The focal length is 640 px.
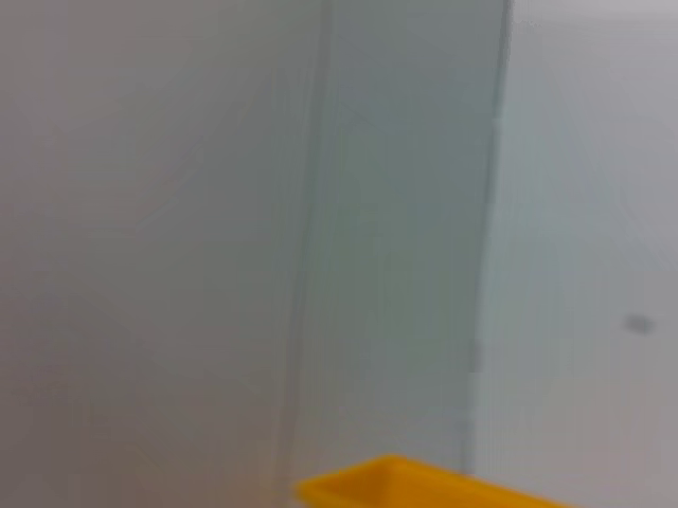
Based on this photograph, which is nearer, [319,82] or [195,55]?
[195,55]

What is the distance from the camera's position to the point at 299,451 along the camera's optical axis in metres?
0.576

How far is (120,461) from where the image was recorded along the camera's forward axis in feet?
1.390

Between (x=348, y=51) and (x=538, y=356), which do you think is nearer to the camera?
(x=348, y=51)

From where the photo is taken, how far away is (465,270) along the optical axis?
84.3 cm

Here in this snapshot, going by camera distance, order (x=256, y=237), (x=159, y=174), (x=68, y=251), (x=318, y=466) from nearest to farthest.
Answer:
(x=68, y=251), (x=159, y=174), (x=256, y=237), (x=318, y=466)

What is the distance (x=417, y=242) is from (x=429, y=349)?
0.135 m

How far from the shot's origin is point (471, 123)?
0.832m

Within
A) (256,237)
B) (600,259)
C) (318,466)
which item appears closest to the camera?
(256,237)

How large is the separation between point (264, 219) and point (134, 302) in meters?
0.136

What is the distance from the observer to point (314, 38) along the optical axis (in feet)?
1.843

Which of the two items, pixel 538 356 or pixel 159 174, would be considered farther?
pixel 538 356

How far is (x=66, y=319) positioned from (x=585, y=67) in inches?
28.32

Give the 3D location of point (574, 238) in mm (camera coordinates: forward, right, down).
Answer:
(831, 311, -24)

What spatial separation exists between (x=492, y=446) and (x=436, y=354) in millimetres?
177

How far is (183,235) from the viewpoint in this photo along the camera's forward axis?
0.455 metres

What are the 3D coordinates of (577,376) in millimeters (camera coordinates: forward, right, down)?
(819, 310, 150)

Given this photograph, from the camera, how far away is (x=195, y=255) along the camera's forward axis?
46.5 centimetres

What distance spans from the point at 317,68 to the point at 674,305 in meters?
0.514

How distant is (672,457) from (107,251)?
2.250ft

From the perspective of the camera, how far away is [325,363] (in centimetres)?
60.2

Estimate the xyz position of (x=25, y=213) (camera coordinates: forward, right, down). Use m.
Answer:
(0.364, -0.171, -0.025)

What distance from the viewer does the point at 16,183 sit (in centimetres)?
35.9
